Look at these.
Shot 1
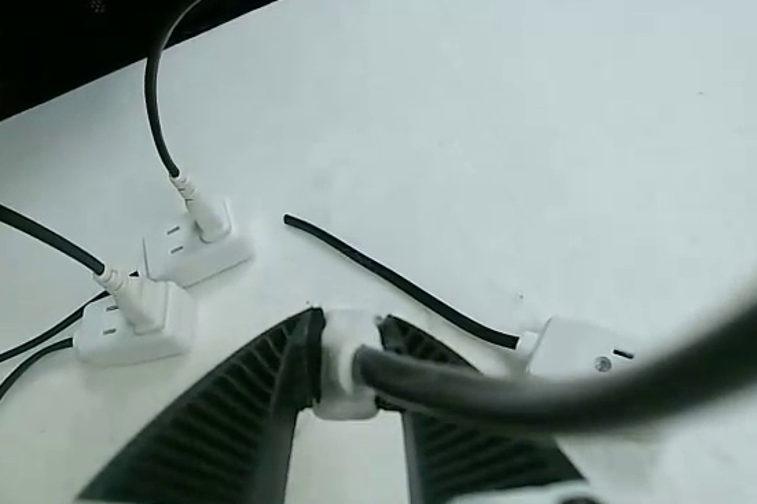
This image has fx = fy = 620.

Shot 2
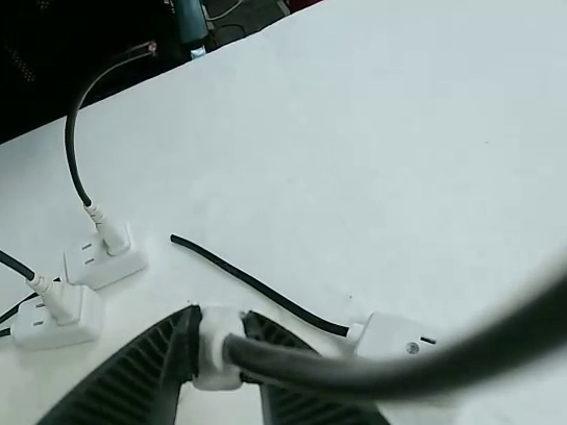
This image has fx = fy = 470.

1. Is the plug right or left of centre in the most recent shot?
left
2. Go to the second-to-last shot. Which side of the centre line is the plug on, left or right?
left
